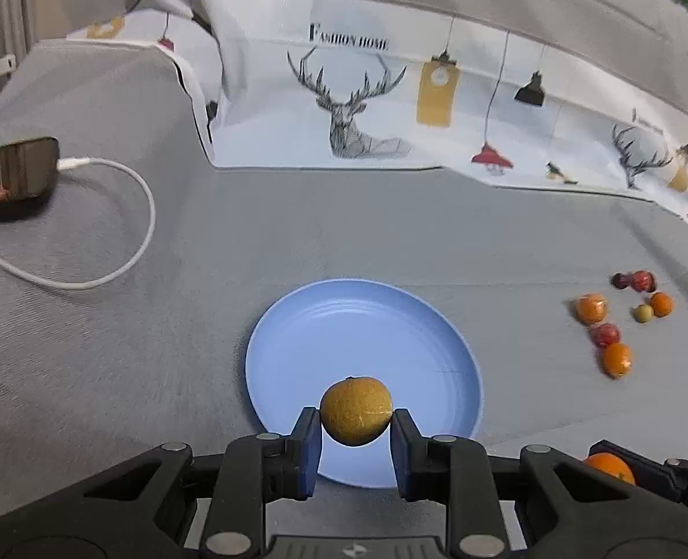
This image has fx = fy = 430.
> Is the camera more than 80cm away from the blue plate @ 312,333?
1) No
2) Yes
1
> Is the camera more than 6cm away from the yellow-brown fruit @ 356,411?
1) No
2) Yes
2
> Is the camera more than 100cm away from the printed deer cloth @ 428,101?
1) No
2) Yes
1
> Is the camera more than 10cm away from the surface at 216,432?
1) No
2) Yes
2
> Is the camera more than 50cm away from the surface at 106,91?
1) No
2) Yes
1
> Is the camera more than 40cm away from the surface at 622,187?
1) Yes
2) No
1
